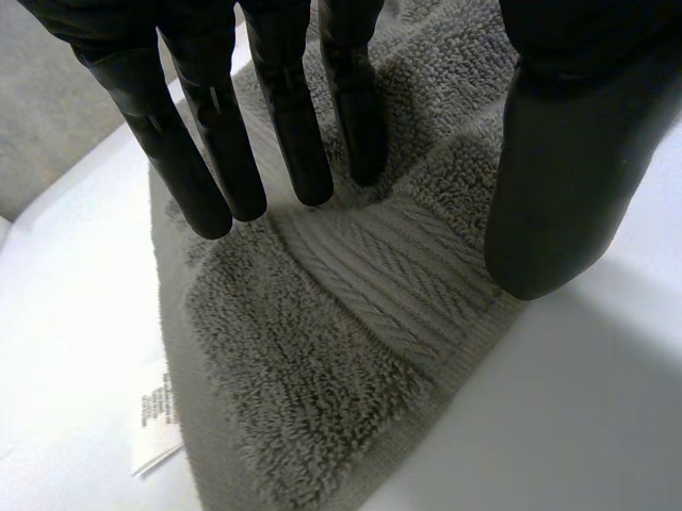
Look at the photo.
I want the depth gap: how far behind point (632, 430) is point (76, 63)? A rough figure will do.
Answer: Close to 46 cm.
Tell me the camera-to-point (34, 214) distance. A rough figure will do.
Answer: Looks like 55 cm.
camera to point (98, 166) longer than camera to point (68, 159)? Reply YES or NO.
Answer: NO.
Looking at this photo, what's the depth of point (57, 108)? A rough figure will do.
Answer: That's 58 cm.
